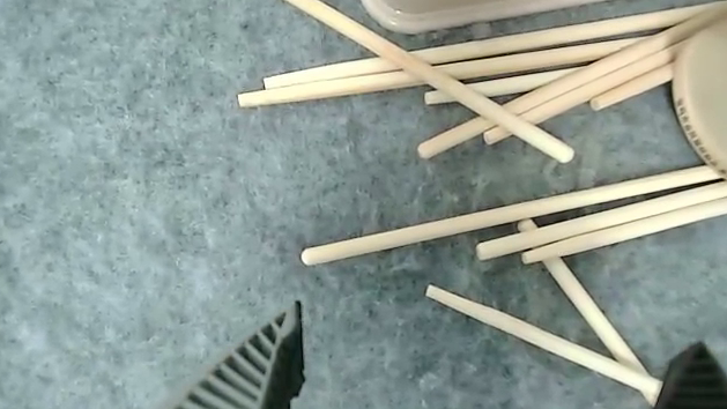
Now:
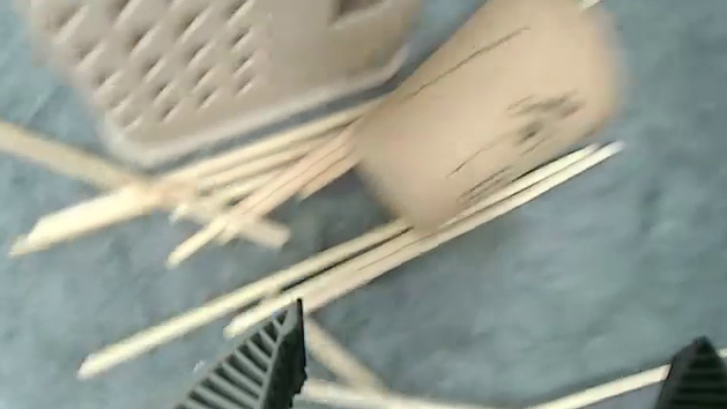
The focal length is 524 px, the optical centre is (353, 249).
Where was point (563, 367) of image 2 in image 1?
out of view
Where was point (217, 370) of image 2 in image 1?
on the gripper
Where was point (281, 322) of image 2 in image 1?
on the gripper
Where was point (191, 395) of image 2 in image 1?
on the gripper
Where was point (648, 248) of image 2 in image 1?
out of view
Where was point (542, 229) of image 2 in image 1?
out of view
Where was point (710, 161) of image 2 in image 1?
out of view
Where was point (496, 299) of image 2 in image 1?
out of view
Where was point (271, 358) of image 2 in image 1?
on the gripper
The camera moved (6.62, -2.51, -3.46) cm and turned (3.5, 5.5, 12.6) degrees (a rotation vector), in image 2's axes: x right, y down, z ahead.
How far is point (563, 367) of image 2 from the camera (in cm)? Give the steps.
Same point in image 1: out of view, so can't triangulate
Depth ≈ 21.4 cm
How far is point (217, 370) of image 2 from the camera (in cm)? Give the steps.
Same point in image 1: it moves with the camera, so can't triangulate
Depth ≈ 10.4 cm
